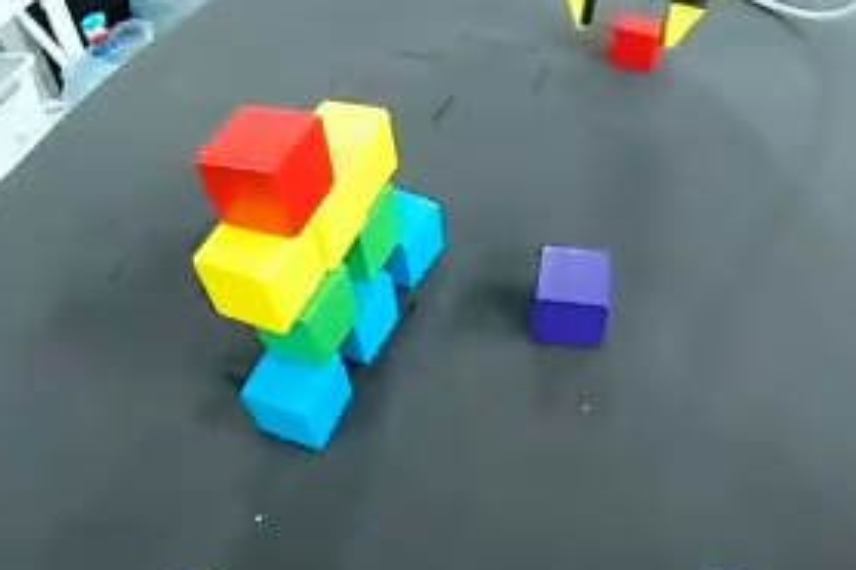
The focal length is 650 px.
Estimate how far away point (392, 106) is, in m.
0.388
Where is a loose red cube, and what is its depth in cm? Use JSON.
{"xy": [635, 44], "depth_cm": 39.1}
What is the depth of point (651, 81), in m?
0.400
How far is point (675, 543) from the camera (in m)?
0.229
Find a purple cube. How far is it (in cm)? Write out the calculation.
Location: (571, 294)
Edge pixels: (566, 346), (578, 248)
Span in pixels = √((578 - 566)² + (346 - 248)²) = 99 px
True span ≈ 4.2 cm
Distance from the camera = focal length × true span / span in pixels = 650 × 4.2 / 99 = 27.6 cm
